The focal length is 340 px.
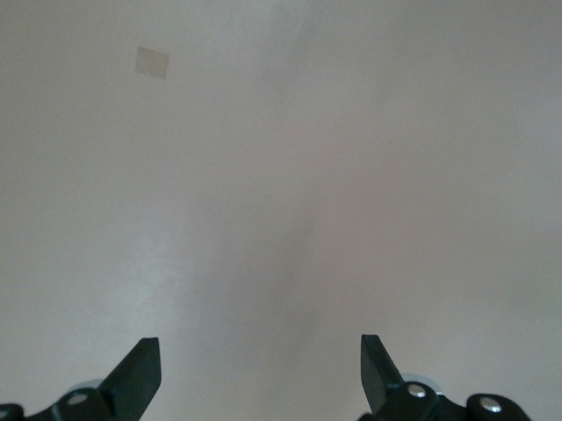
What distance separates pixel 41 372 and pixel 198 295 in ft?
0.690

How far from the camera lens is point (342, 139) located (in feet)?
1.211

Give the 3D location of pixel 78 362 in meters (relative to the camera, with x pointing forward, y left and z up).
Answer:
(0.404, 0.246, -0.178)

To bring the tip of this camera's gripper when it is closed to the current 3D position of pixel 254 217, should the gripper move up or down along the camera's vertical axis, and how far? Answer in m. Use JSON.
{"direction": "up", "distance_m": 0.059}

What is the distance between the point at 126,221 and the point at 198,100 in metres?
0.150

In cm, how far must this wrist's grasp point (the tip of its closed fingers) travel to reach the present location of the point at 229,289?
24.6

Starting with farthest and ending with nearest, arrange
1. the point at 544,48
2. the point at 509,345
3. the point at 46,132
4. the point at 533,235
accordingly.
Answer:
the point at 509,345
the point at 533,235
the point at 544,48
the point at 46,132

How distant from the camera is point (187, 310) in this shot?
403 mm

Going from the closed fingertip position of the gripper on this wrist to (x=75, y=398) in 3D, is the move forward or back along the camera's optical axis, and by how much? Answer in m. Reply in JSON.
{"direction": "back", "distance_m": 0.062}

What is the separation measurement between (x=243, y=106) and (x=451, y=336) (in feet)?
1.334

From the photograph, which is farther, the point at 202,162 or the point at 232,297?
the point at 232,297

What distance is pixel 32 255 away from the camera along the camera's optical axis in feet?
1.186

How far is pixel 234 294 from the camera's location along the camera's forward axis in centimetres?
40.5

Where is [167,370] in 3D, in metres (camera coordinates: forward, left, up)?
(0.423, 0.146, -0.196)

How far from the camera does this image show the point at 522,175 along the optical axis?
40.9cm

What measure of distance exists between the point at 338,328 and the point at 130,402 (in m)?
0.350

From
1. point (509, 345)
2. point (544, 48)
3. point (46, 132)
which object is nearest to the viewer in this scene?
point (46, 132)

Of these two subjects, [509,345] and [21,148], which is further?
[509,345]

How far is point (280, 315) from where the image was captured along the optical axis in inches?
16.60

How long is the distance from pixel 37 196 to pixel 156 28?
0.682 ft

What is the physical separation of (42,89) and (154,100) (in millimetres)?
102

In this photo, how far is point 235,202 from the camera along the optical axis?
37.4 cm

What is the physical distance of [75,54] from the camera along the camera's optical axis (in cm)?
31.4

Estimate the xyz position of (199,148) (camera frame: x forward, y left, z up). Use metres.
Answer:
(0.353, 0.087, 0.068)

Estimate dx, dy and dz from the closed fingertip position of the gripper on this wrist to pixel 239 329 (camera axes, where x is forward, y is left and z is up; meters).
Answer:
(0.256, 0.045, -0.080)

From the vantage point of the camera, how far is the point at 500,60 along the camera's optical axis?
366mm

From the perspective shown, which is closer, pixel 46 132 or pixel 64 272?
pixel 46 132
